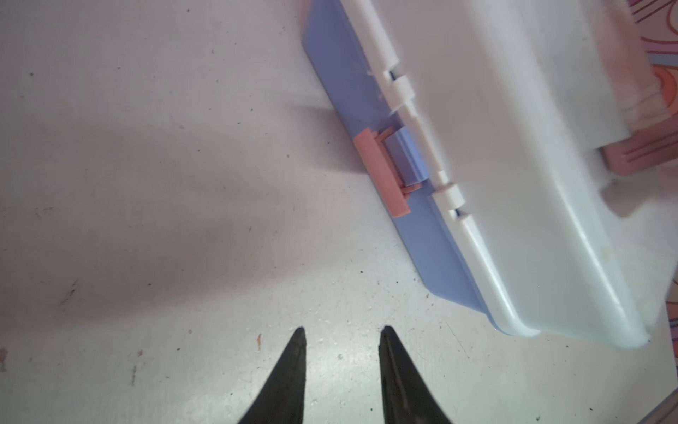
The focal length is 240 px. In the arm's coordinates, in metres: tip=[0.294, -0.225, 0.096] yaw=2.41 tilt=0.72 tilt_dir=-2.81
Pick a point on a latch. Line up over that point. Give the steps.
Latch: at (382, 174)
Spot straight below the gripper: (292, 301)
Gap right in the picture ≈ 0.032 m
Gap up in the picture ≈ 0.073 m
Picture right, in the arm's axes = (cos(yaw), sin(yaw)) = (cos(2.41), sin(2.41)) = (-0.744, 0.668)
Picture up, in the arm's axes = (-sin(yaw), cos(yaw)) = (-0.668, -0.744)
Move = gap right * picture right + gap up * picture up = 0.032 * (-0.744, 0.668) + 0.073 * (-0.668, -0.744) = (-0.073, -0.033) m
Goal = tip + move = (0.294, -0.225) + (-0.073, -0.033) = (0.221, -0.258) m
Distance to move = sqrt((-0.073)^2 + (-0.033)^2) = 0.080 m
Lined up before the move (within 0.02 m)? 0.080 >= 0.02, so no
